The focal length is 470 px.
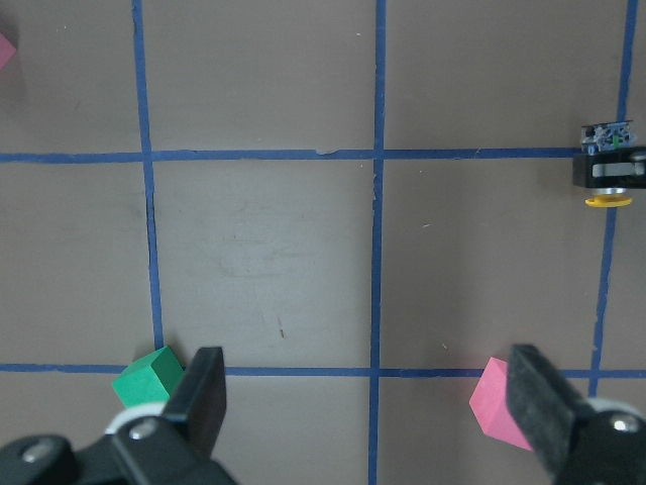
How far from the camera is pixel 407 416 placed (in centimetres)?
52.7

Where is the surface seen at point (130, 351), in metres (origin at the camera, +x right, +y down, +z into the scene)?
(-0.223, 0.123, 0.525)

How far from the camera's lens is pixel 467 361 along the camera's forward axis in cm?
51.4

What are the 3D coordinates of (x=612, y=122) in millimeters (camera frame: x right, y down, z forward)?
(262, -110, 440)

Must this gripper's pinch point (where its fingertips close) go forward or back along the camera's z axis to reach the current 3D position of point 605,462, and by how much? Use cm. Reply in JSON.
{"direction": "back", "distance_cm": 7.5}

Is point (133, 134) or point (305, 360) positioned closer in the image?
point (133, 134)

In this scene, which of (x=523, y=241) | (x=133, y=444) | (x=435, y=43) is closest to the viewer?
(x=133, y=444)

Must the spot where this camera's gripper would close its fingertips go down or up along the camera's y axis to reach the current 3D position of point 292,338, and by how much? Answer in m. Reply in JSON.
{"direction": "down", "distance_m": 0.068}

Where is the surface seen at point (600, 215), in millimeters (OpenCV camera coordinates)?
(275, -26, 483)

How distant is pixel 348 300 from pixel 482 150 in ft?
0.681

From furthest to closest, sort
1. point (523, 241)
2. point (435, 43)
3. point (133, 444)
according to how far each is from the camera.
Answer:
point (523, 241) → point (435, 43) → point (133, 444)

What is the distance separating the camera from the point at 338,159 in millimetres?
481

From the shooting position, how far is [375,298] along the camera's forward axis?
0.505 meters

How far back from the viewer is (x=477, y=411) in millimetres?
496

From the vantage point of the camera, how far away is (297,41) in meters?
0.462

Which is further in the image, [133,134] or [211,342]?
[211,342]

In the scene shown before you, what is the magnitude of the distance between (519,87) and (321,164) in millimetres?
209

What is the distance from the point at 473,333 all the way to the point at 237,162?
309 millimetres

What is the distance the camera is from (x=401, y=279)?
0.501 metres

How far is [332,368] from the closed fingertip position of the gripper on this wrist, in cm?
37.5

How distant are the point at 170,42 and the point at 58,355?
14.21 inches

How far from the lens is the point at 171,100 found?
0.476 m

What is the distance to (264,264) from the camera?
1.648ft

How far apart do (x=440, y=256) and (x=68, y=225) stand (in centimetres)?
39.6

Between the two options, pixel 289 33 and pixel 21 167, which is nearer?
pixel 289 33

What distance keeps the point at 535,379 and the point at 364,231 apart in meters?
0.373

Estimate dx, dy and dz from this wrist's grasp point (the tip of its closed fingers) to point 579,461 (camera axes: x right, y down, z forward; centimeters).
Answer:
(3.2, 0.0, -7.7)
